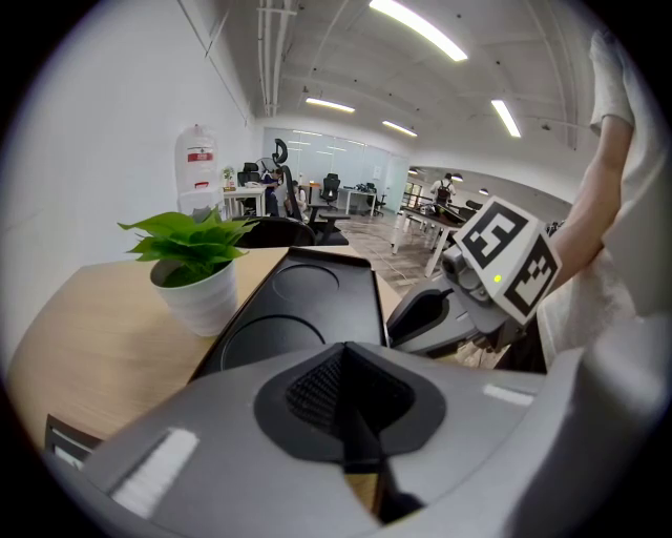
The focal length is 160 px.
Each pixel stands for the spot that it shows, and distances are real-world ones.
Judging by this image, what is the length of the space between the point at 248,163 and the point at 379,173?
4.017 m

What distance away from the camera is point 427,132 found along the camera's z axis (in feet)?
12.189

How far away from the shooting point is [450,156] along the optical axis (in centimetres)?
341.5

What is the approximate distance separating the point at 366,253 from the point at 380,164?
4.053 meters

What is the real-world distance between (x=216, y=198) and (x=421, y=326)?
1.493 metres

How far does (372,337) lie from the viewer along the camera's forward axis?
0.441 ft

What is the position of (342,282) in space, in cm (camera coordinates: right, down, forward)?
(0.6, 1.8, 20.5)

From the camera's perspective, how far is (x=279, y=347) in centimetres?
11.3

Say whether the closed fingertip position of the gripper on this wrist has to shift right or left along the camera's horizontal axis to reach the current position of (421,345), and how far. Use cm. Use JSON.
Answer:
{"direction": "right", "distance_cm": 7.2}

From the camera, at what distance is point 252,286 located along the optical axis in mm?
264

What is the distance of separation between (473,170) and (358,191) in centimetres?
327.1

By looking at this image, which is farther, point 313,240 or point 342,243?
point 342,243

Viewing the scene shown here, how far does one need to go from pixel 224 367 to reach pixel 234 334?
29 millimetres

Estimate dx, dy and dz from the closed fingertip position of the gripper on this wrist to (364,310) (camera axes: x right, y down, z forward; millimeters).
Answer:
(21, -8, 56)

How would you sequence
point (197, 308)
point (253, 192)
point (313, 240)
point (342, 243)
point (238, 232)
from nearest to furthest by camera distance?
1. point (197, 308)
2. point (238, 232)
3. point (313, 240)
4. point (342, 243)
5. point (253, 192)

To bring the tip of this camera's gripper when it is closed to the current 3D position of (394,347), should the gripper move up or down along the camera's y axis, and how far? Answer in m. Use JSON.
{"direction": "down", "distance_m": 0.030}

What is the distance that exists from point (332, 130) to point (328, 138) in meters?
0.260

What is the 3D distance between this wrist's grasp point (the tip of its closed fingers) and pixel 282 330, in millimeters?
59

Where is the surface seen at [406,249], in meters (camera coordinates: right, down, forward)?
(1.279, -0.351, 2.794)

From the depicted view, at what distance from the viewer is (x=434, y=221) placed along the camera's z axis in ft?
5.633

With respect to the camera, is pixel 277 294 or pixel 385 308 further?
pixel 385 308

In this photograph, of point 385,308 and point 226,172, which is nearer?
point 385,308

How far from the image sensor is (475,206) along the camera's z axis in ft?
8.664

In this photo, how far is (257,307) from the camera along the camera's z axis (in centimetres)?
14.3

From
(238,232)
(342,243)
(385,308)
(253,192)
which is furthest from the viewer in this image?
(253,192)

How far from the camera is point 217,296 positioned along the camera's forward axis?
0.143 meters

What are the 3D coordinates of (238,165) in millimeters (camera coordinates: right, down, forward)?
(-1840, -1906, 2324)
